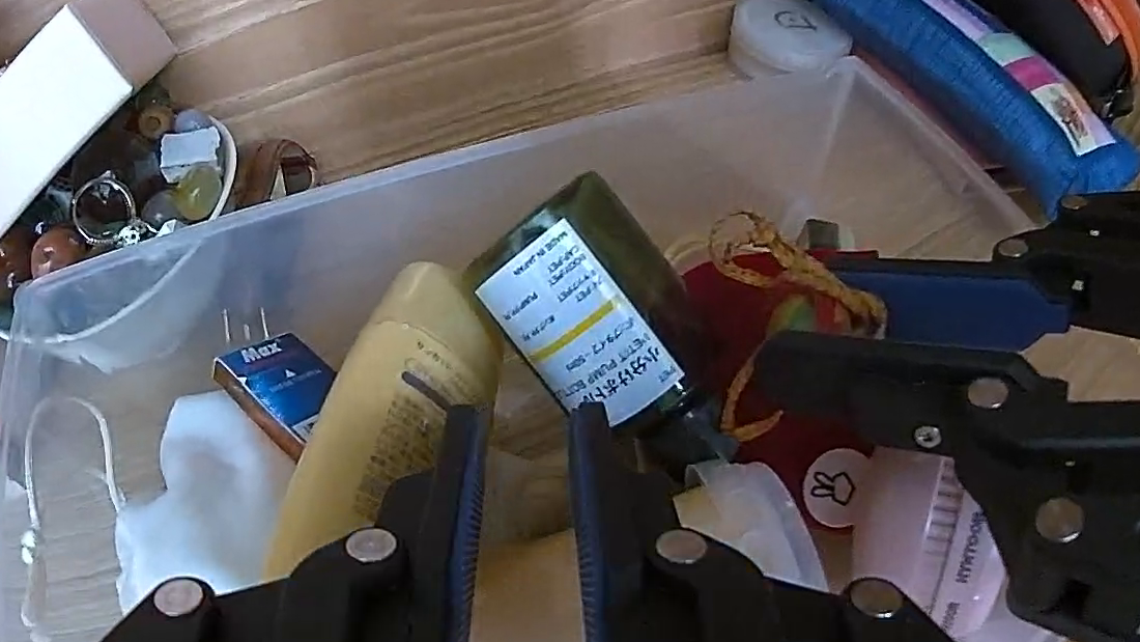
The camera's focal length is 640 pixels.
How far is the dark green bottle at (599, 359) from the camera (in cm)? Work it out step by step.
Actual span ≈ 3.7 cm
Opposite edges: (553, 396), (685, 291)
Apparent span = √((685 - 553)² + (396 - 291)²) = 169 px
Depth = focal length · actual span / apparent span = 640 · 3.7 / 169 = 14.0 cm
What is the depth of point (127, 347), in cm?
15.6
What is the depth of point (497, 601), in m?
0.102
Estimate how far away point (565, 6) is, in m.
0.270
